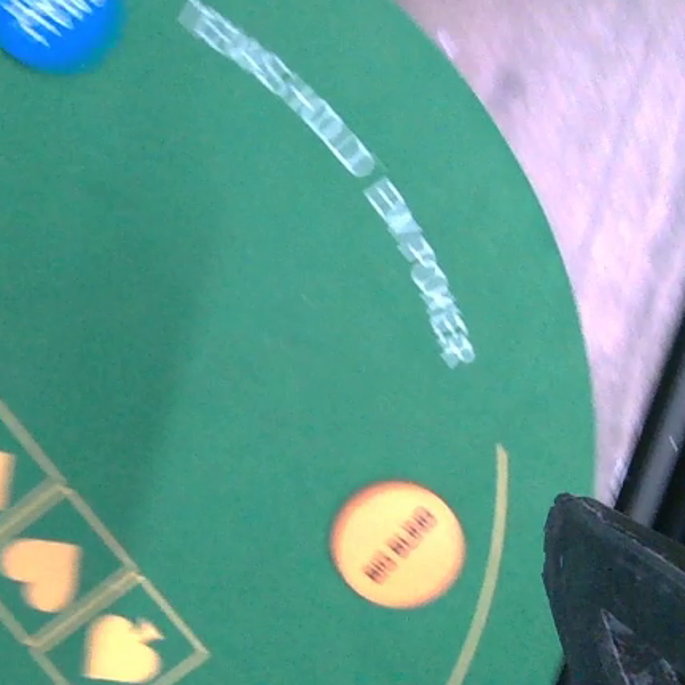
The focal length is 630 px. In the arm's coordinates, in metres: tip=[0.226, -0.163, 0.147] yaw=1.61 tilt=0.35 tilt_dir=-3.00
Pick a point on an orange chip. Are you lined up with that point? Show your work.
Orange chip: at (399, 544)
Where the gripper would land: (268, 369)
Gap right in the image ~ 0.049 m
Gap up in the image ~ -0.068 m
Image right, in the arm's axes = (cos(yaw), sin(yaw)) = (cos(1.61), sin(1.61)) = (-0.039, 0.999)
Image up, in the arm's axes = (-sin(yaw), cos(yaw)) = (-0.999, -0.039)
Move = gap right * image right + gap up * image up = 0.049 * (-0.039, 0.999) + (-0.068) * (-0.999, -0.039) = (0.066, 0.052) m
New position = tip + move = (0.226, -0.163) + (0.066, 0.052) = (0.292, -0.111) m
Length of the move = sqrt(0.066**2 + 0.052**2) = 0.084 m
Lined up (within 0.02 m)? 0.084 >= 0.02, so no
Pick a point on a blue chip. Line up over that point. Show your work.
Blue chip: at (50, 0)
Where the gripper would land: (268, 369)
Gap right in the image ~ -0.077 m
Gap up in the image ~ 0.135 m
Image right, in the arm's axes = (cos(yaw), sin(yaw)) = (cos(1.61), sin(1.61)) = (-0.039, 0.999)
Image up, in the arm's axes = (-sin(yaw), cos(yaw)) = (-0.999, -0.039)
Move = gap right * image right + gap up * image up = -0.077 * (-0.039, 0.999) + 0.135 * (-0.999, -0.039) = (-0.132, -0.082) m
New position = tip + move = (0.226, -0.163) + (-0.132, -0.082) = (0.094, -0.245) m
Length of the move = sqrt((-0.132)**2 + (-0.082)**2) = 0.155 m
Already lined up (within 0.02 m)? 0.155 >= 0.02, so no
